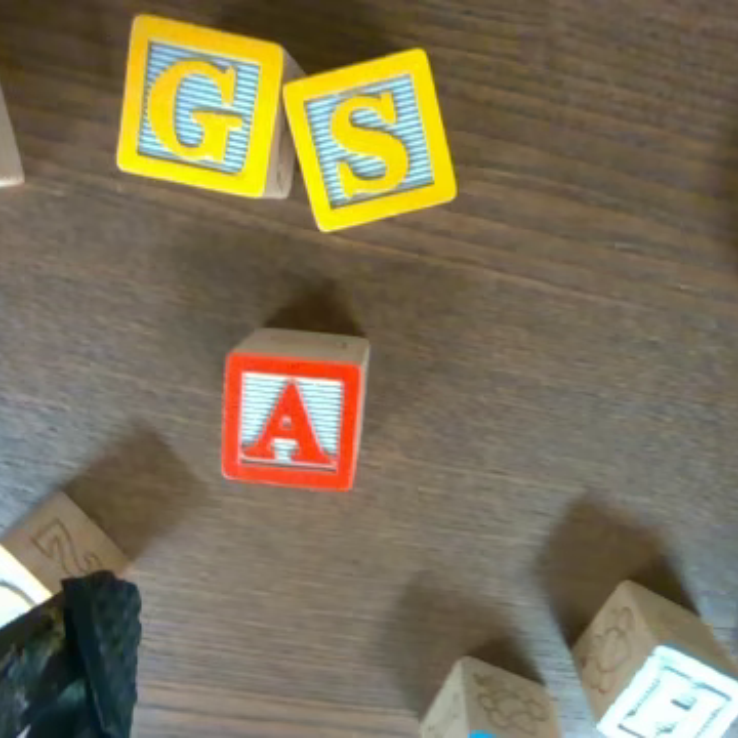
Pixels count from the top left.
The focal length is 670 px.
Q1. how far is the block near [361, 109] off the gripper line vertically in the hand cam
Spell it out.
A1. Up: six centimetres.

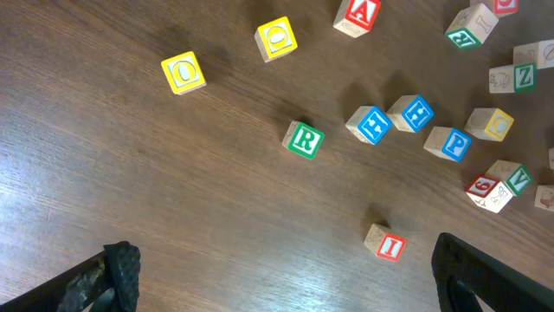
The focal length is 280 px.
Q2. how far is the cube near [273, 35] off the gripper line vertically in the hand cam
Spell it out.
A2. Up: six centimetres.

